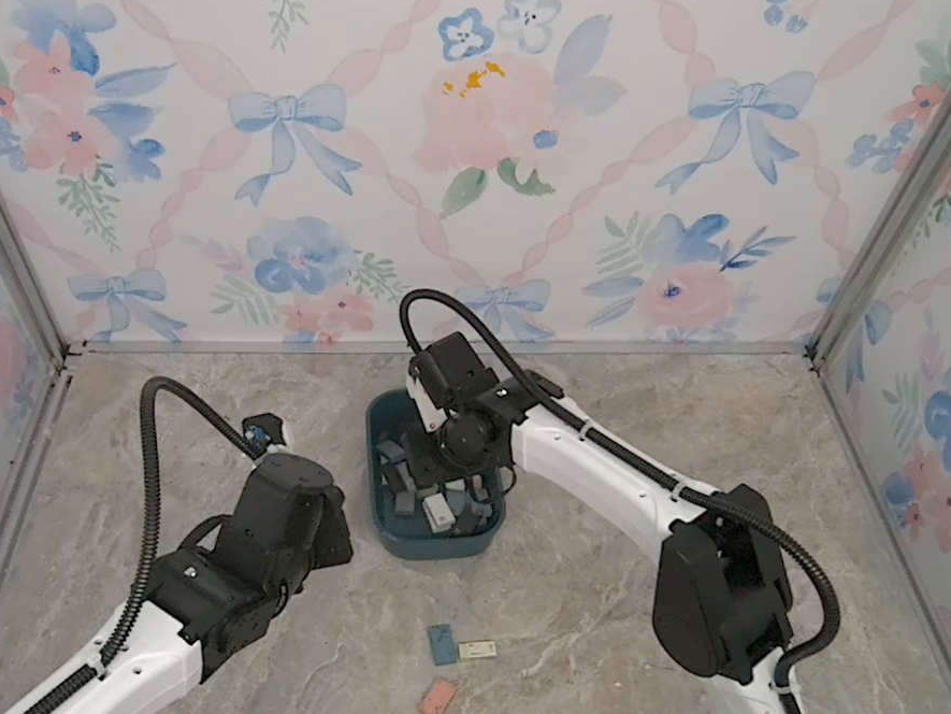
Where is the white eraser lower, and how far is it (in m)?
(437, 514), 1.017 m
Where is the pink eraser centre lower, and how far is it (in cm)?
(436, 700), 88.1 cm
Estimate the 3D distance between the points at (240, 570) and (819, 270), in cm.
97.1
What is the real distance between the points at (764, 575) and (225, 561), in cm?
40.5
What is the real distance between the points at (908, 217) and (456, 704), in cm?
84.5
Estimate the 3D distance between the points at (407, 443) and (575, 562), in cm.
28.1
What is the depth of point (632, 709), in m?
0.885
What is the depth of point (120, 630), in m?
0.503
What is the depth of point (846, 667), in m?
0.917
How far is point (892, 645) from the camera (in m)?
0.931
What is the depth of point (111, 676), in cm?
49.5
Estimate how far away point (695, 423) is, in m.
1.141
